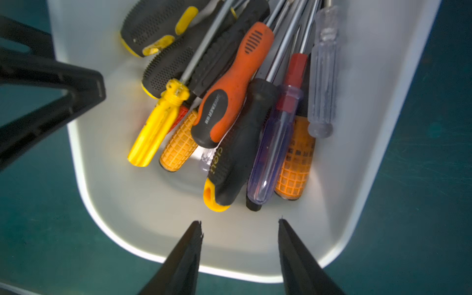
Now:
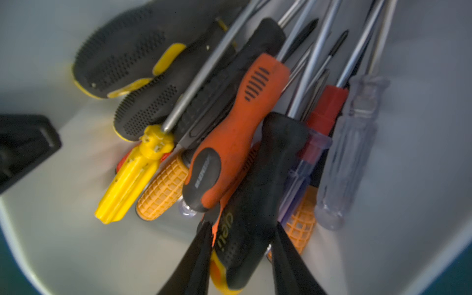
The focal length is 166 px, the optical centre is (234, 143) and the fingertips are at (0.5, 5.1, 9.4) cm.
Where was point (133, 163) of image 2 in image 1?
[159, 107]
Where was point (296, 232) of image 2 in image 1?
[291, 182]
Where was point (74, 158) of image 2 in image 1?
[113, 113]
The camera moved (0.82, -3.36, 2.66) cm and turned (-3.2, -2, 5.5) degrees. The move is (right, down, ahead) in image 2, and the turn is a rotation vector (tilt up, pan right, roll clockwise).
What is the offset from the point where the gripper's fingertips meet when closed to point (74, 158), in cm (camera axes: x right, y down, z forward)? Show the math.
In image 1: (113, 113)
Lens distortion: small
Corrected for the turn = (113, 113) rotated by (3.2, 2, -5.5) degrees = (118, 116)
Shift in x = 118 - 74 = 44 px
Pixels from centre = 118 - 234 = -116 px
Depth = (focal length × move right - pixels from centre × move ahead) / shift = (166 × 0.82 - (-116) × 2.66) / 44 = (136.12 - (-308.56)) / 44 = 444.68 / 44 = 10.1 cm
Right of the camera ≈ -9.9 cm
Down from the camera ≈ 0.9 cm
From the fingertips = (right, down, depth) - fingertips = (-9.9, 0.9, 10.1) - (0.5, 5.1, 9.4) = (-10.4, -4.2, 0.7) cm
Between the fingers? no
